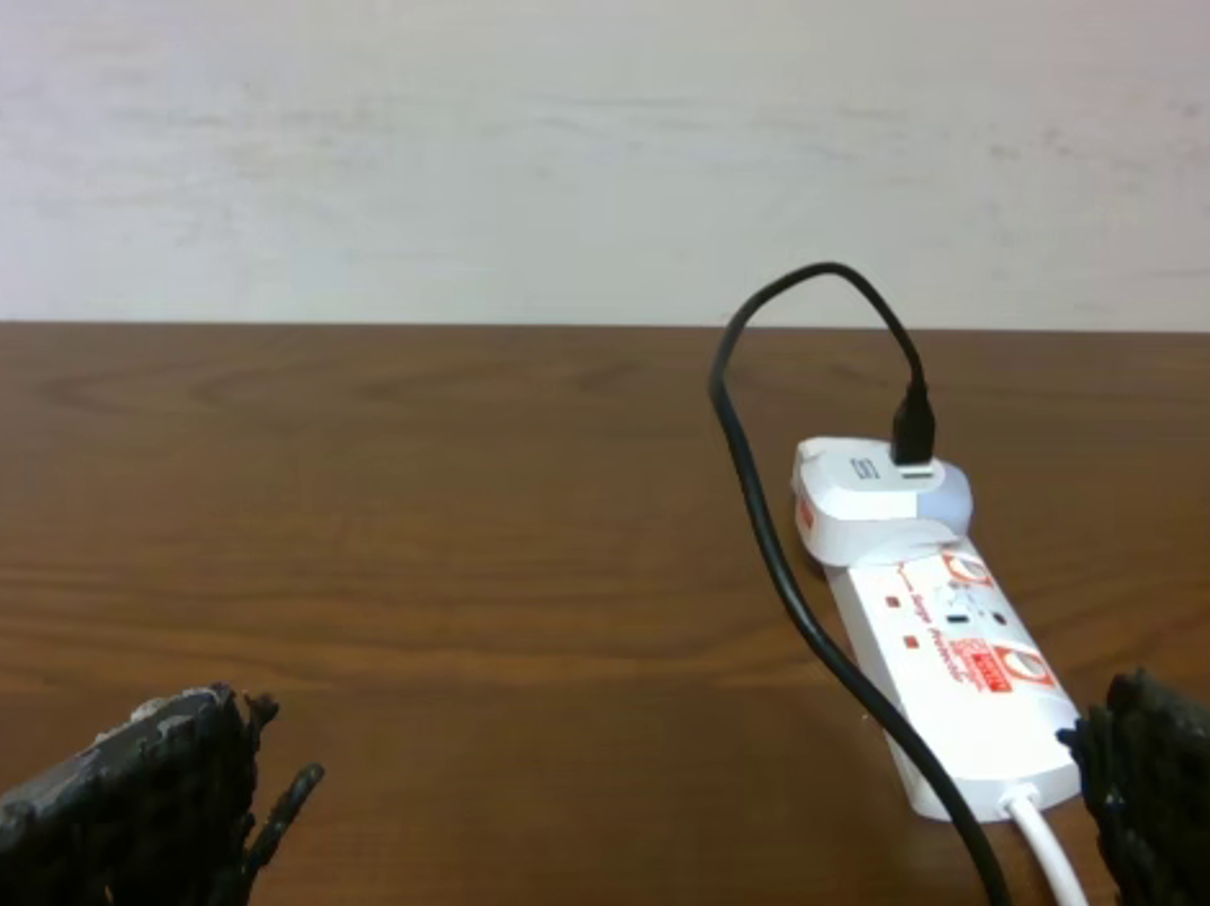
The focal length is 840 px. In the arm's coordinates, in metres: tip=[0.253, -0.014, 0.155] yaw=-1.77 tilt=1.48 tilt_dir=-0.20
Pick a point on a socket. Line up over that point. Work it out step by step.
Socket: pixel (961, 665)
Where the gripper would land: below the picture
Offset right in the picture ≈ 0.109 m
Offset up in the picture ≈ 0.157 m
Picture right, in the arm's axes = (cos(yaw), sin(yaw)) = (cos(-1.77), sin(-1.77)) = (-0.198, -0.980)
Picture up, in the arm's axes = (-sin(yaw), cos(yaw)) = (0.980, -0.198)
Move = offset right · picture right + offset up · picture up = 0.109 · (-0.198, -0.980) + 0.157 · (0.980, -0.198) = (0.132, -0.138) m
Target = tip + move = (0.253, -0.014) + (0.132, -0.138) = (0.385, -0.152) m
Distance to move = √(0.132² + (-0.138)²) = 0.191 m
Lined up before the move (within 0.02 m)? 0.191 ≥ 0.02, so no
